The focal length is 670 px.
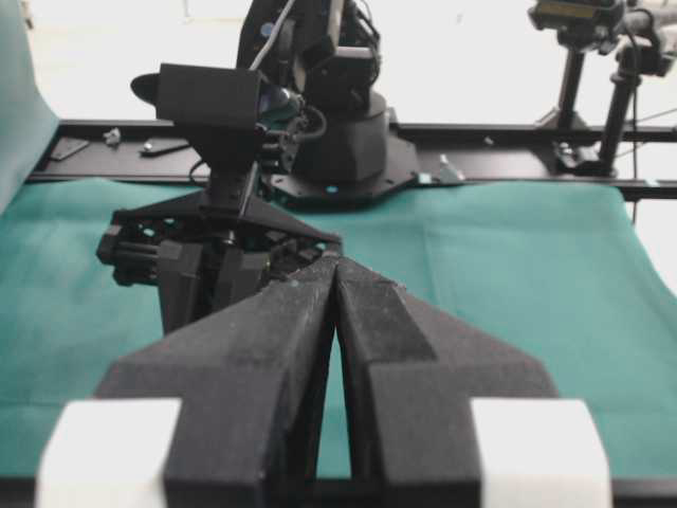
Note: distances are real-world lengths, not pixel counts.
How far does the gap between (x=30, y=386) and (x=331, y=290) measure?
0.43 meters

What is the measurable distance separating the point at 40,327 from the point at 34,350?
2.7 cm

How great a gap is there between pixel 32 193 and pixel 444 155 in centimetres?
46.3

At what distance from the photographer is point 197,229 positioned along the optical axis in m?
0.37

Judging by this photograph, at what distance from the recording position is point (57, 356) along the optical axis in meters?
0.50

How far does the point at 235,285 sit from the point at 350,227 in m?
0.33

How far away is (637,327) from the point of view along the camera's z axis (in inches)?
21.03

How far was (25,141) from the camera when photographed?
71.9 centimetres

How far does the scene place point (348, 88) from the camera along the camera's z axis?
2.199 ft

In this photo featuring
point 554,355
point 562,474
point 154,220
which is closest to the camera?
point 562,474

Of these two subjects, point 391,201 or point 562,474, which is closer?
point 562,474

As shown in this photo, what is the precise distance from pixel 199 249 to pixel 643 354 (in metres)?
0.36

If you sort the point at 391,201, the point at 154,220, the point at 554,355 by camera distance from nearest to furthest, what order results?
1. the point at 154,220
2. the point at 554,355
3. the point at 391,201

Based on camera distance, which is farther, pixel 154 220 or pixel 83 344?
pixel 83 344

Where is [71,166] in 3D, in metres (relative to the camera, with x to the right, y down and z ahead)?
(-0.283, -0.092, 0.745)

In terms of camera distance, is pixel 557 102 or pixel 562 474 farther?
pixel 557 102

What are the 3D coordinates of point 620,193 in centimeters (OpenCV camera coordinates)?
(31.1, -6.0, 70.9)

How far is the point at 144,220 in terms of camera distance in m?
0.37

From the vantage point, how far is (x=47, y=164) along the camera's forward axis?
747 millimetres

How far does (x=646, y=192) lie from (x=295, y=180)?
38.6cm

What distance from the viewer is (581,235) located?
63.6 centimetres

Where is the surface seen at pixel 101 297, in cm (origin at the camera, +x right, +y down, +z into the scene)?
(-18.5, 3.9, 55.1)

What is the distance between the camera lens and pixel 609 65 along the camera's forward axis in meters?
0.77
